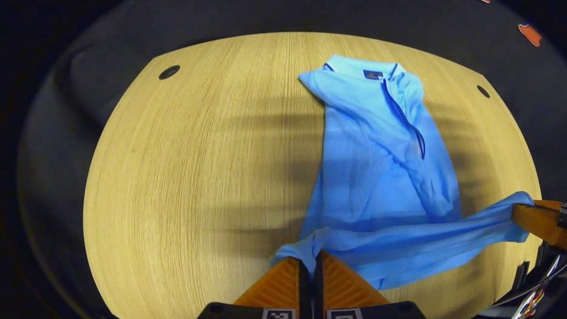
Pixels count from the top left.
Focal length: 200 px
depth difference (the point at column 241, row 46 farther than the blue shirt at column 381, row 163) - 8 inches
depth at the point at column 153, row 137 - 12 inches
the point at column 302, row 61 distance to camera - 14 inches
